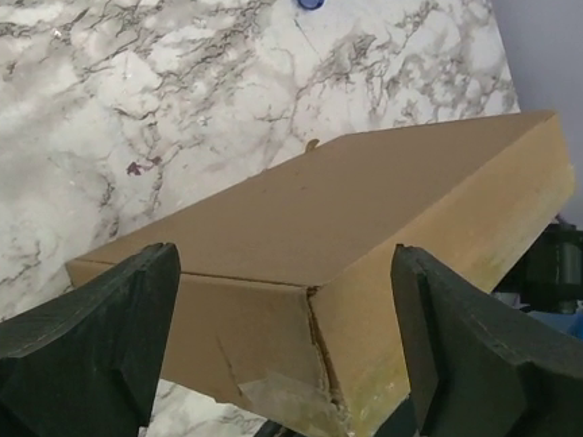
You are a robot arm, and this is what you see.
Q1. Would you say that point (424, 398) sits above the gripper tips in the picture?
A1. No.

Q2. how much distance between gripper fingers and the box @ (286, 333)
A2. It's 4.0cm.

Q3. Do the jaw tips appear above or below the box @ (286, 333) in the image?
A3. The jaw tips appear above the box @ (286, 333) in the image.

